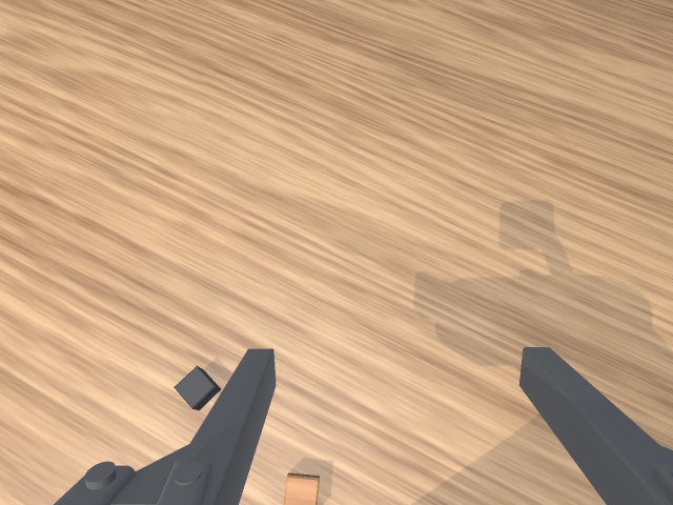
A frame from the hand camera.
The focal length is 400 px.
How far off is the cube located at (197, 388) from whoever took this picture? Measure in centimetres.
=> 28.0 centimetres
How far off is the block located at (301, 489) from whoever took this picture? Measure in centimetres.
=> 25.6 centimetres
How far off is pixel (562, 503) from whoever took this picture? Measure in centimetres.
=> 27.8 centimetres
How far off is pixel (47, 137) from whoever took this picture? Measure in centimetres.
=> 39.2 centimetres
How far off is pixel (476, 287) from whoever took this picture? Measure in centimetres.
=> 34.5 centimetres
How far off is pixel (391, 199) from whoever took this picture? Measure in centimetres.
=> 38.0 centimetres
